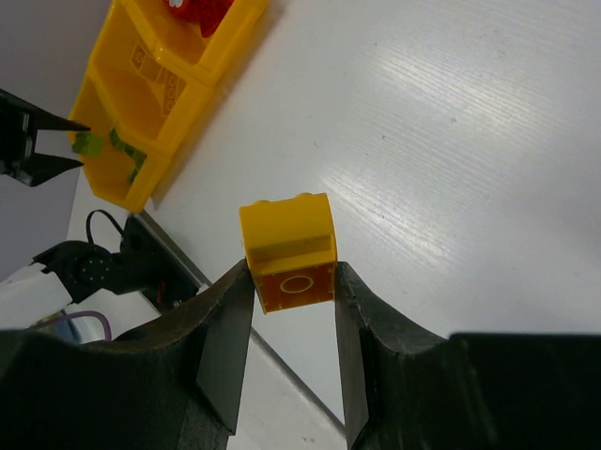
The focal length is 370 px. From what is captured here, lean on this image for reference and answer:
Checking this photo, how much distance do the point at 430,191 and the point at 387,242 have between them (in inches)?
2.45

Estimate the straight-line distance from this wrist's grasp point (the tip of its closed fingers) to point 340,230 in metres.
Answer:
0.233

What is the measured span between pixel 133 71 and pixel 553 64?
0.516 m

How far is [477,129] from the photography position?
11.61 inches

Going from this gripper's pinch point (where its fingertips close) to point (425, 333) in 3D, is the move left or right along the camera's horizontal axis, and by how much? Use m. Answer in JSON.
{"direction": "right", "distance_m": 0.030}

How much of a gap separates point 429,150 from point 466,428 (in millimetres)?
312

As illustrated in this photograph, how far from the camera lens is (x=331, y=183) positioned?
1.249ft

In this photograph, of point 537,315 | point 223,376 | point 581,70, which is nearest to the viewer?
point 223,376

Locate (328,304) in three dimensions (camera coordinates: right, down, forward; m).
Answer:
(0.022, 0.086, 0.394)

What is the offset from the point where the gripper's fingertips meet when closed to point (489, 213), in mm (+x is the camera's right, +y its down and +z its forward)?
(151, -27, 145)

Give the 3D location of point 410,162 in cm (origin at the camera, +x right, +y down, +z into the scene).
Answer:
(9.2, -5.4, 33.0)

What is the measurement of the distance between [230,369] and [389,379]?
0.068 metres

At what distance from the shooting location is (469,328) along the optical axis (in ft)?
1.014

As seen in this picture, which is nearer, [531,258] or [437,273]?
[531,258]

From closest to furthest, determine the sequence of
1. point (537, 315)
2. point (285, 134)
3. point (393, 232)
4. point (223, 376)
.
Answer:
point (223, 376)
point (537, 315)
point (393, 232)
point (285, 134)

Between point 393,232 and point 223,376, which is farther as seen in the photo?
point 393,232

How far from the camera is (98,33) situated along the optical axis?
1.989 feet

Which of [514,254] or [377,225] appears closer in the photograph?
[514,254]

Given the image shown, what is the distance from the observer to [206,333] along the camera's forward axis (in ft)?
0.257

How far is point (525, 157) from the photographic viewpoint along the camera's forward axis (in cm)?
27.6

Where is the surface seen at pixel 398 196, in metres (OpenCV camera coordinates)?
(0.083, -0.025, 0.339)

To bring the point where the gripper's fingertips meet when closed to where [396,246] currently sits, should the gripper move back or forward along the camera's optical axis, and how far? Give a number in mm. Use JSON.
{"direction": "forward", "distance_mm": 194}

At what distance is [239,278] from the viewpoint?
0.119m

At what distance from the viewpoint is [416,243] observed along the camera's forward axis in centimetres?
33.2

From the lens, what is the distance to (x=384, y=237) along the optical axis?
349mm

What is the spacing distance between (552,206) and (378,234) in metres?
0.143

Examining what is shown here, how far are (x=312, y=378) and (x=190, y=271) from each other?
237 mm
